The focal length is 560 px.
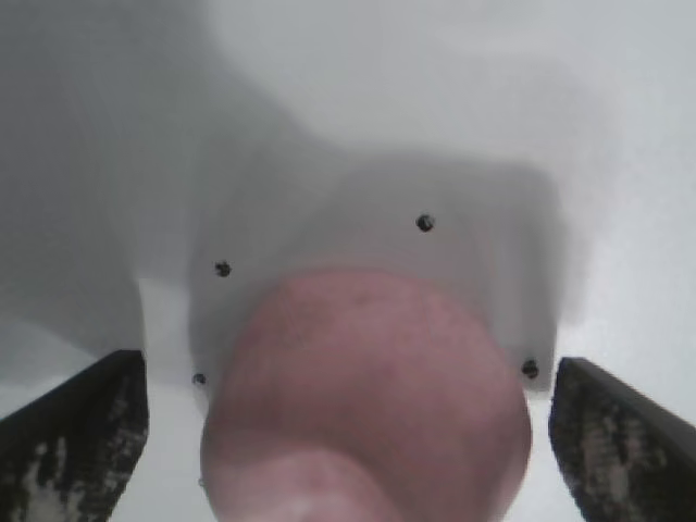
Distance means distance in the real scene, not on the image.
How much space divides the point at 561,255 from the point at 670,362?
38mm

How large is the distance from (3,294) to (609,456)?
0.131 meters

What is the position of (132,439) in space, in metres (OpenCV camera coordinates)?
(-0.044, 0.038, 0.113)

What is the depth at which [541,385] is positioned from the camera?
13.2 cm

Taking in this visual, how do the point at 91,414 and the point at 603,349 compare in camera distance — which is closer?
the point at 91,414

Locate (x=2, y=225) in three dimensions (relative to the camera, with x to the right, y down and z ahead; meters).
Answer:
(-0.077, -0.005, 0.124)

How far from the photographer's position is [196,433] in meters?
0.137

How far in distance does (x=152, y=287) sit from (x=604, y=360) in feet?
0.346

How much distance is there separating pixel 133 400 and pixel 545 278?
0.092 meters

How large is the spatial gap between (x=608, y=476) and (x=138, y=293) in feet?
0.337

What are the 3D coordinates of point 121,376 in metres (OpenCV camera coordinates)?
(-0.043, 0.024, 0.106)

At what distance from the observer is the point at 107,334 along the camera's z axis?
0.131m

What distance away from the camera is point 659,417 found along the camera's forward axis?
0.094 meters

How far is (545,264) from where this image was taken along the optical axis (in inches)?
4.94

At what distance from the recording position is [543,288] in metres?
0.127

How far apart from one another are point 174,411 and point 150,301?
0.028 meters

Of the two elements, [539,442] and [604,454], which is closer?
[604,454]

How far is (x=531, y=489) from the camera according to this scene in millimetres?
144

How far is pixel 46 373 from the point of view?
13.3 centimetres

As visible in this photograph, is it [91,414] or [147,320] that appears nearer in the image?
[91,414]

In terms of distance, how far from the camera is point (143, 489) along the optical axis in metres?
0.144
